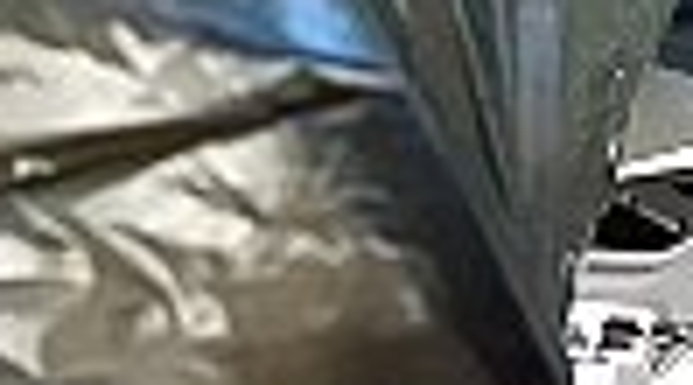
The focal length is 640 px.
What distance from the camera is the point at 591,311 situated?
501 millimetres

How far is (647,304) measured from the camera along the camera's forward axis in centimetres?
51.2

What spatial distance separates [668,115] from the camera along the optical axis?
28.6 centimetres

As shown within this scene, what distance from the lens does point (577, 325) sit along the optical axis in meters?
0.504

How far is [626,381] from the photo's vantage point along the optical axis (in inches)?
21.15

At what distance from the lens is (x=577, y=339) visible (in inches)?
20.05
